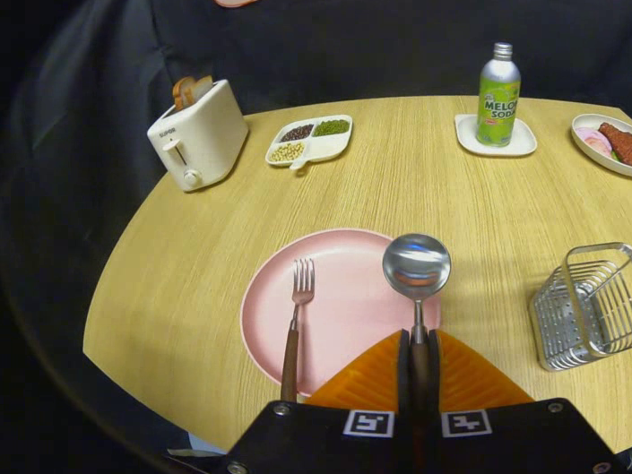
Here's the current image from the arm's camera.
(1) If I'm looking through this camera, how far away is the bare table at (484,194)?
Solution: Roughly 33.5 centimeters from the viewpoint.
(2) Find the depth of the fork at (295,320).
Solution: It's 27.6 centimeters away.
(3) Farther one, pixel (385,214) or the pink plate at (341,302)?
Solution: Probably pixel (385,214).
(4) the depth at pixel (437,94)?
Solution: Depth: 60.6 centimeters.
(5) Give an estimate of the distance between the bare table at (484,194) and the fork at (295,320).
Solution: 29.3 centimeters
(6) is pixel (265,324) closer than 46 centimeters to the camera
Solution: yes
